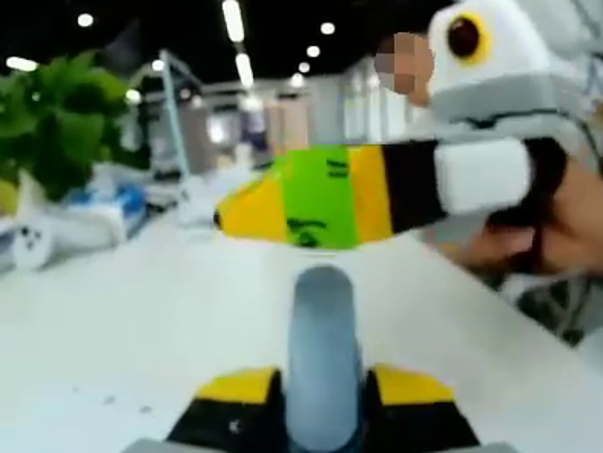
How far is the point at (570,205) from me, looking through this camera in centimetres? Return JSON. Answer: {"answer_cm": 11.4}
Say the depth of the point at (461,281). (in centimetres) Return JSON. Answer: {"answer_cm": 21.8}
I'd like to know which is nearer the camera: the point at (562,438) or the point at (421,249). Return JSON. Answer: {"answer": "point at (562,438)"}
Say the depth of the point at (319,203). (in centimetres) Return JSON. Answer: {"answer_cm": 8.2}
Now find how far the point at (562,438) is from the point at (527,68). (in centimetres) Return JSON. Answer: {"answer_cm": 15.6}
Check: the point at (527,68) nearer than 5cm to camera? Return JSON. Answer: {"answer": false}
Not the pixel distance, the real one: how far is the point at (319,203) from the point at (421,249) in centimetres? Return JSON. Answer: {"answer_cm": 23.6}
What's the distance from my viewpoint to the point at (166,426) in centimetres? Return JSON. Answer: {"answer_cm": 11.0}
